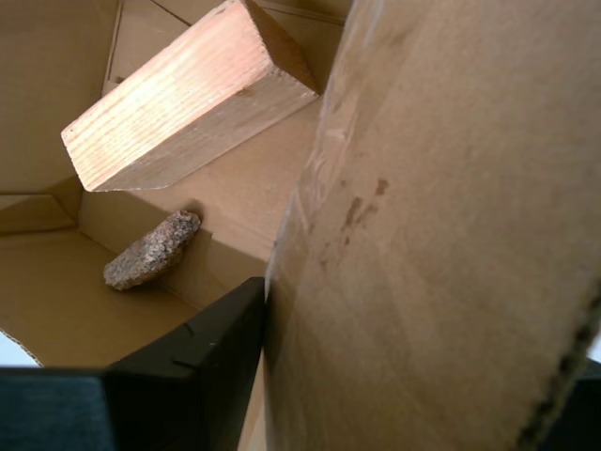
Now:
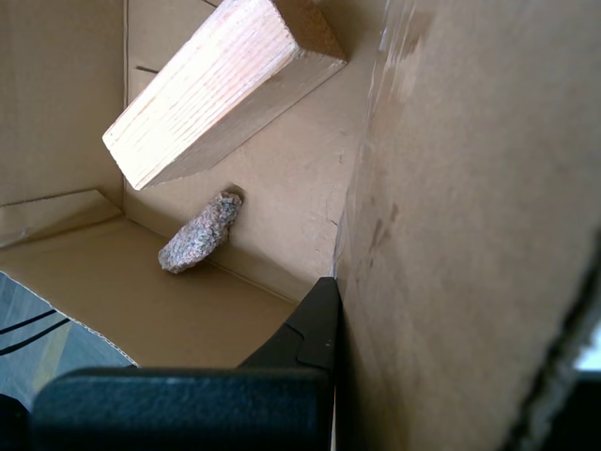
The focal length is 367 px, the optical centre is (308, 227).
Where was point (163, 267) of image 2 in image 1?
[107, 282]
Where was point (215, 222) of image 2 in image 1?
[169, 238]
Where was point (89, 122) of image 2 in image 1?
[55, 124]
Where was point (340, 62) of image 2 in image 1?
[312, 93]
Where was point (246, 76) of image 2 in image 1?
[218, 85]
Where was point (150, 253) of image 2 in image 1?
[97, 268]
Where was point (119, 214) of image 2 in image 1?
[71, 226]
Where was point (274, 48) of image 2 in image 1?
[249, 61]
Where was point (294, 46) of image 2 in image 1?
[268, 62]
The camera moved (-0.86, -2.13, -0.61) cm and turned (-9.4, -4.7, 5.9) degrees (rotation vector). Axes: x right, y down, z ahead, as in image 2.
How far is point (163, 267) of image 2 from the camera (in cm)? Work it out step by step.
Match in image 1: (107, 282)
Lens distortion: small
With the camera's turn undone = (107, 282) rotated by (9.4, 4.7, -5.9) degrees = (150, 238)
Parallax in y = 238 - 267 = -29 px
Pixels from centre = 238 - 227 = 11 px
Depth = (focal length · move down - pixels from centre · move ahead) / parallax = (367 · (-2.13) - 11 · (-0.61)) / (-29) = (-781.71 - (-6.71)) / (-29) = -775 / (-29) = 26.7 cm
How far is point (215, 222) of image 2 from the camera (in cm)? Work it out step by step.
Match in image 1: (169, 238)
Lens distortion: small
With the camera's turn undone = (169, 238) rotated by (9.4, 4.7, -5.9) degrees = (201, 191)
Parallax in y = 191 - 222 = -31 px
Pixels from centre = 191 - 227 = -36 px
Depth = (focal length · move down - pixels from centre · move ahead) / parallax = (367 · (-2.13) - (-36) · (-0.61)) / (-31) = (-781.71 - 21.96) / (-31) = -803.67 / (-31) = 25.9 cm
